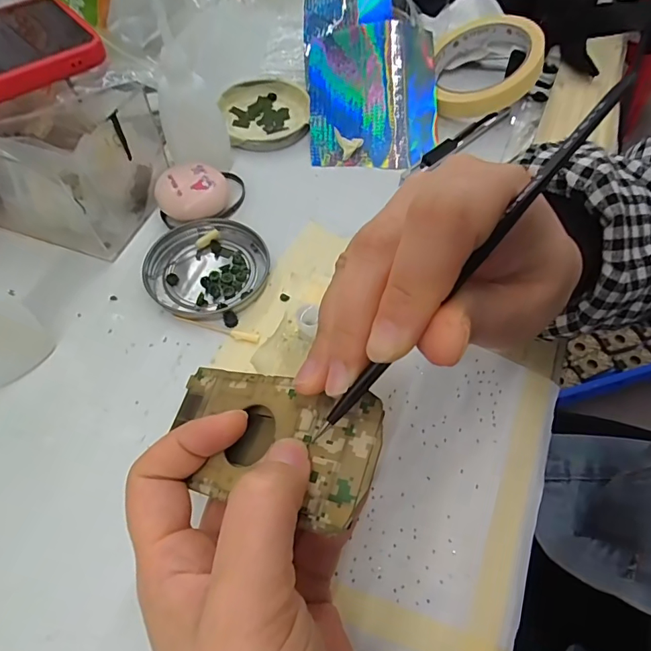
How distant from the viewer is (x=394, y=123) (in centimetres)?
38.0

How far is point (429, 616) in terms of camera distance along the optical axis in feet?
0.635

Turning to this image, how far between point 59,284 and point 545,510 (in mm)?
424

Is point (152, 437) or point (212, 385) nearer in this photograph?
point (212, 385)

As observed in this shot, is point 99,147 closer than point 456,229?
No

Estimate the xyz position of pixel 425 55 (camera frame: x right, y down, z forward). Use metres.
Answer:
(0.084, -0.220, 0.405)

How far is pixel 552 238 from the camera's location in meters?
0.152

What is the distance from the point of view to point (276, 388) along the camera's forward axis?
17.2 centimetres

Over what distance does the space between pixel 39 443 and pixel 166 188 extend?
18.1 cm

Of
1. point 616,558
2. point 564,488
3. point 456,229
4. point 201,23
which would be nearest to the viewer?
point 456,229

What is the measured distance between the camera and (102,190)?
30.6 cm

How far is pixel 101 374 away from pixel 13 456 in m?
0.061

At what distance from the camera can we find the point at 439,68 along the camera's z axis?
44.1cm

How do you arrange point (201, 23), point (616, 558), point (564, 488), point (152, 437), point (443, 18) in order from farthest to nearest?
point (201, 23) > point (443, 18) > point (564, 488) > point (616, 558) > point (152, 437)

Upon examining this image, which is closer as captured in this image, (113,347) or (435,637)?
(435,637)

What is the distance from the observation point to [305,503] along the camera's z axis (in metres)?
0.140

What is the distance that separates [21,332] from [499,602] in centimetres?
28.9

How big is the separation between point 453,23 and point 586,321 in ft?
1.160

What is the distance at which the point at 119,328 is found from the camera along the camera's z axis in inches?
11.44

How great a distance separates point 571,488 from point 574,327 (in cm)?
24.8

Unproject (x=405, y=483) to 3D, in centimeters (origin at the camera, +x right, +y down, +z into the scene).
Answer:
(4.2, 8.5, 23.0)

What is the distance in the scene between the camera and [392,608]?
0.194 meters

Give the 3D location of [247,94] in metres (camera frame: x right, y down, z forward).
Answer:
(-0.065, -0.192, 0.419)
